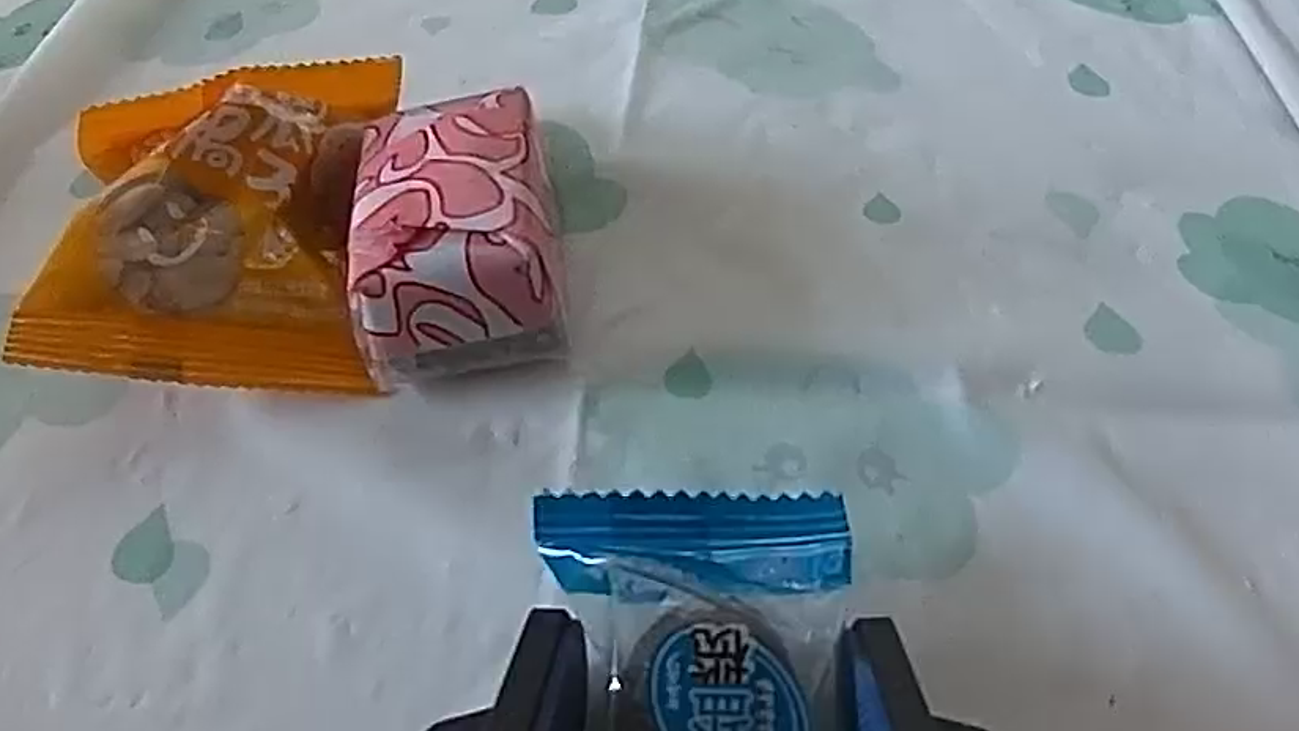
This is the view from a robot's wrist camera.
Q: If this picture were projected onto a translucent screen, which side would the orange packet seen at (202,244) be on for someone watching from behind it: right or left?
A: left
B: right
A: B: right
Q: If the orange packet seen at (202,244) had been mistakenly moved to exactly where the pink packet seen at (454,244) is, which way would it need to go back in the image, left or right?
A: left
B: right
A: A: left
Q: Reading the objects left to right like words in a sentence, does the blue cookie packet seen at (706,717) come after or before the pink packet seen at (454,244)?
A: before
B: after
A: B: after
